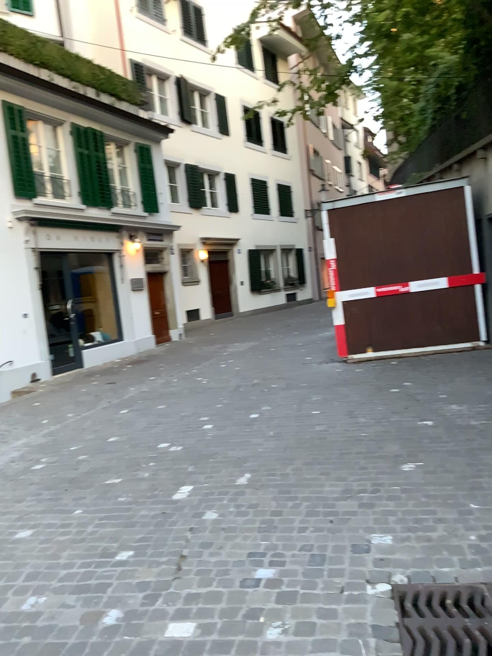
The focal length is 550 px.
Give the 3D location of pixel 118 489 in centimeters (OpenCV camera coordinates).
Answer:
(-92, 123, 397)

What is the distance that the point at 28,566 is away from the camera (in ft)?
9.66

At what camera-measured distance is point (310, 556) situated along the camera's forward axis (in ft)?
8.84

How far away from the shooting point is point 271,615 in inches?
89.5

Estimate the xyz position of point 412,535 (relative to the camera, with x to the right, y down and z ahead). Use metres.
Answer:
(0.85, 1.09, 2.78)

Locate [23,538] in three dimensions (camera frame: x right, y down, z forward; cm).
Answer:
(-134, 132, 331)

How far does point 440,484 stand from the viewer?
10.9ft

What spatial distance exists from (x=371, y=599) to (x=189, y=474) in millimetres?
2061

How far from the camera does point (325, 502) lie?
10.8 feet

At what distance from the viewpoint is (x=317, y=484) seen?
360cm

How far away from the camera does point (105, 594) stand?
8.50 ft

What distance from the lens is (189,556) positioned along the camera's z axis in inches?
112

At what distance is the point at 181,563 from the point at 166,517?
61 cm

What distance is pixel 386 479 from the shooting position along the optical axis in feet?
11.6
